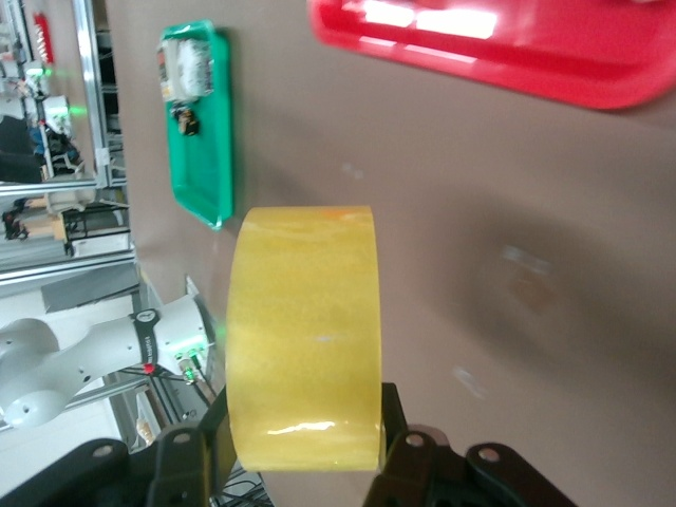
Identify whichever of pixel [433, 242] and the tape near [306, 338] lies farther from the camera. Pixel [433, 242]
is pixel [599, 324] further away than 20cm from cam Yes
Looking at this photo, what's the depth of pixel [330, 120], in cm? 46.2cm
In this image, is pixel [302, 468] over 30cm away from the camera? No
